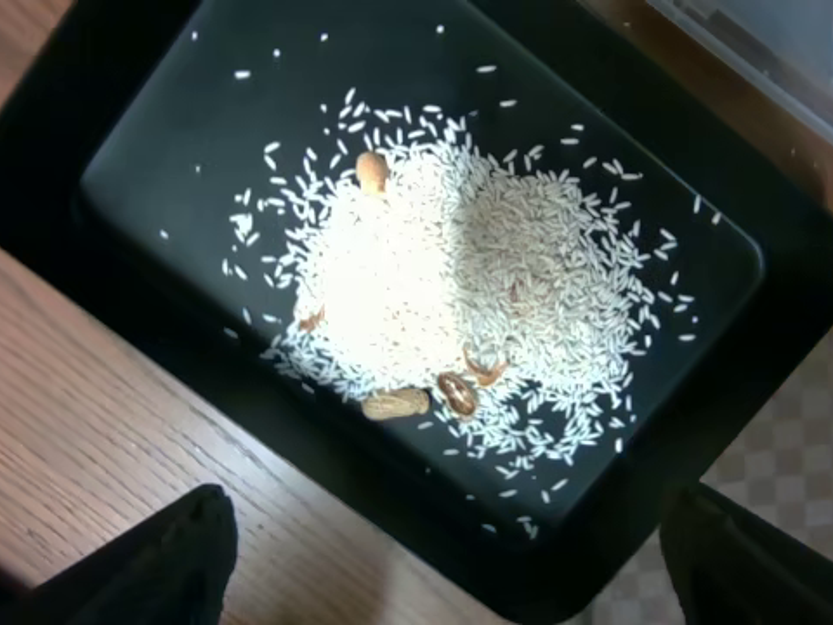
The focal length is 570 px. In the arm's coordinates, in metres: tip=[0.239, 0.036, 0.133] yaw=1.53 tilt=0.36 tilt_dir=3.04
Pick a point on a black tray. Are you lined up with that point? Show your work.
Black tray: pixel (98, 131)
Going straight down, the gripper lands at: (432, 363)
Offset right in the picture ≈ -0.134 m
Offset up in the picture ≈ 0.092 m
Picture right, in the arm's axes = (cos(yaw), sin(yaw)) = (cos(1.53), sin(1.53)) = (0.041, 0.999)
Picture up, in the arm's axes = (-sin(yaw), cos(yaw)) = (-0.999, 0.041)
Move = offset right * picture right + offset up * picture up = -0.134 * (0.041, 0.999) + 0.092 * (-0.999, 0.041) = (-0.097, -0.130) m
Target = tip + move = (0.239, 0.036) + (-0.097, -0.130) = (0.142, -0.094) m
Length of the move = sqrt((-0.097)^2 + (-0.130)^2) = 0.162 m
Lined up (within 0.02 m)? 0.162 >= 0.02, so no
